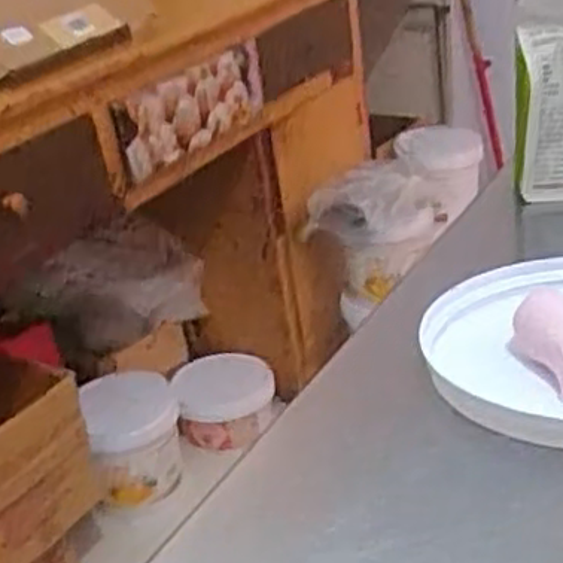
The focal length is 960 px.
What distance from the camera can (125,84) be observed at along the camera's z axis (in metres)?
1.394

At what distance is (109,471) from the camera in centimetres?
172.5

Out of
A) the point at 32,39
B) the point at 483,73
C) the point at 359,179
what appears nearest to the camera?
the point at 32,39

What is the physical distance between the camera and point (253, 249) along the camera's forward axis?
1.862 metres

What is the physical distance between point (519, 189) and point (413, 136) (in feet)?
4.180

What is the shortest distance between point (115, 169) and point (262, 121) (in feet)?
1.154

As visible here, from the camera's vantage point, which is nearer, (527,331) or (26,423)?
(527,331)

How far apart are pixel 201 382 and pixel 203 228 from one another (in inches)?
11.99

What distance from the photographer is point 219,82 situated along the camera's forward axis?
1.509 meters

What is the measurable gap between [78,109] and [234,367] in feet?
2.409

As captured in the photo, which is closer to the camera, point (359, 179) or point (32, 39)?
point (32, 39)

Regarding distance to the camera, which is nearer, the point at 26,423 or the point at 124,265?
the point at 26,423

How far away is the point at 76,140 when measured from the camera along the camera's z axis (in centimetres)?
134.9

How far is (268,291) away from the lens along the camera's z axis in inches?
74.79

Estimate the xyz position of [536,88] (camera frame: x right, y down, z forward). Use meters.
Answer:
(0.216, -0.163, 0.815)

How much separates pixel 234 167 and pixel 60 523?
0.681 metres

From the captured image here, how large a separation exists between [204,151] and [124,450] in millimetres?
552

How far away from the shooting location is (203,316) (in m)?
1.936

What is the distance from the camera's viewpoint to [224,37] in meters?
1.572

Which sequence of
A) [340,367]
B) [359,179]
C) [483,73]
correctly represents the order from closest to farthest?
[340,367] → [359,179] → [483,73]

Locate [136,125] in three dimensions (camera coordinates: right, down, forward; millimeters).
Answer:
(-204, -219, 1445)

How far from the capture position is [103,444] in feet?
5.727

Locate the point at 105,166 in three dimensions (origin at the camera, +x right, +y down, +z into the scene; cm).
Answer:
(-24.2, -15.7, 140.1)
